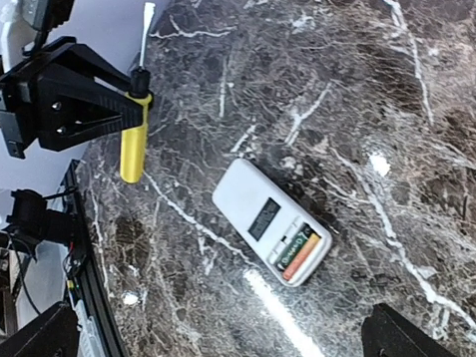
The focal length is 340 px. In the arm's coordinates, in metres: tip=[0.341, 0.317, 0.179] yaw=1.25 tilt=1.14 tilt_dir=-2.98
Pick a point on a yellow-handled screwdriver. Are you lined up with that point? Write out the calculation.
Yellow-handled screwdriver: at (134, 138)
Where the gripper would land if it went straight down: (393, 310)
Offset right in the picture ≈ -0.122 m
Offset up in the picture ≈ 0.128 m
Picture right, in the arm's axes = (cos(yaw), sin(yaw)) = (cos(1.25), sin(1.25)) = (0.315, 0.949)
Picture up, in the arm's axes = (-sin(yaw), cos(yaw)) = (-0.949, 0.315)
Move = offset right * picture right + offset up * picture up = -0.122 * (0.315, 0.949) + 0.128 * (-0.949, 0.315) = (-0.160, -0.075) m
New position = tip + move = (0.341, 0.317) + (-0.160, -0.075) = (0.181, 0.242) m
Distance to move = sqrt((-0.160)^2 + (-0.075)^2) = 0.177 m
Lined up (within 0.02 m)? 0.177 >= 0.02, so no
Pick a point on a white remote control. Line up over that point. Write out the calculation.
White remote control: at (288, 240)
Where the gripper would land if it went straight down: (393, 310)
Offset right in the picture ≈ -0.075 m
Offset up in the picture ≈ 0.065 m
Picture right, in the arm's axes = (cos(yaw), sin(yaw)) = (cos(1.25), sin(1.25)) = (0.315, 0.949)
Picture up, in the arm's axes = (-sin(yaw), cos(yaw)) = (-0.949, 0.315)
Move = offset right * picture right + offset up * picture up = -0.075 * (0.315, 0.949) + 0.065 * (-0.949, 0.315) = (-0.085, -0.051) m
New position = tip + move = (0.341, 0.317) + (-0.085, -0.051) = (0.256, 0.266) m
Distance to move = sqrt((-0.085)^2 + (-0.051)^2) = 0.099 m
Lined up before the move (within 0.02 m)? 0.099 >= 0.02, so no
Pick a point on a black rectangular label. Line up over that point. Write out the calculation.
Black rectangular label: at (271, 207)
Where the gripper would land if it went straight down: (393, 310)
Offset right in the picture ≈ -0.087 m
Offset up in the picture ≈ 0.094 m
Picture right, in the arm's axes = (cos(yaw), sin(yaw)) = (cos(1.25), sin(1.25)) = (0.315, 0.949)
Picture up, in the arm's axes = (-sin(yaw), cos(yaw)) = (-0.949, 0.315)
Move = offset right * picture right + offset up * picture up = -0.087 * (0.315, 0.949) + 0.094 * (-0.949, 0.315) = (-0.117, -0.053) m
New position = tip + move = (0.341, 0.317) + (-0.117, -0.053) = (0.224, 0.264) m
Distance to move = sqrt((-0.117)^2 + (-0.053)^2) = 0.128 m
Lined up before the move (within 0.02 m)? 0.128 >= 0.02, so no
